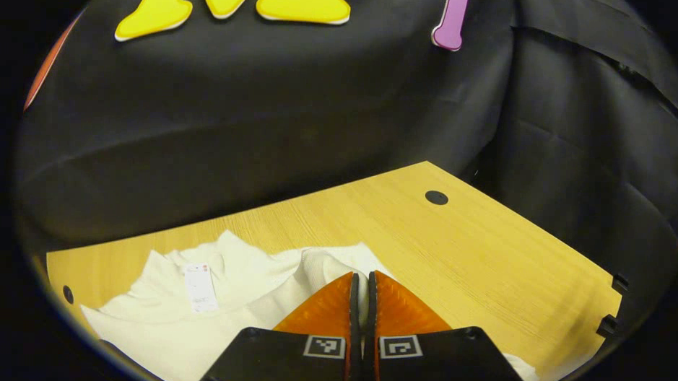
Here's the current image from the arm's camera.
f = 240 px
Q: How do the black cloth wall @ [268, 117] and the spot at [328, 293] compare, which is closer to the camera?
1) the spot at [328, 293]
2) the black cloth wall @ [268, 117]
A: 1) the spot at [328, 293]
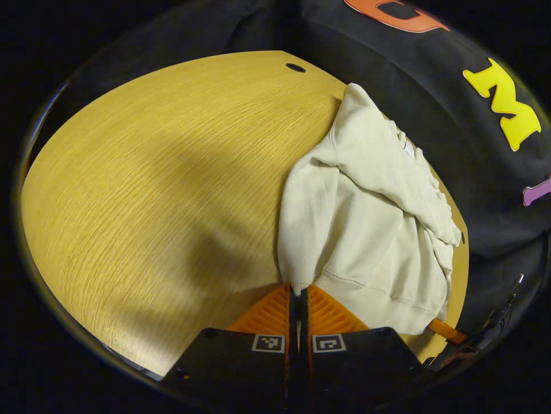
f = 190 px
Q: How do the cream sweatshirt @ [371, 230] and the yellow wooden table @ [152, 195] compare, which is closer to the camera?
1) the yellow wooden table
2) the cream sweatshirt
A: 1) the yellow wooden table
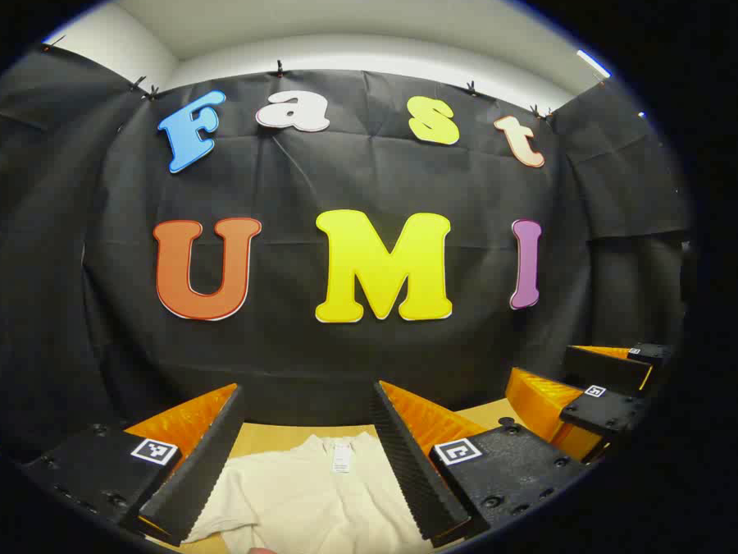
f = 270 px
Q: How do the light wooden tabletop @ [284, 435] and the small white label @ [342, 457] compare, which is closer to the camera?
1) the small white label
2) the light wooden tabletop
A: 1) the small white label
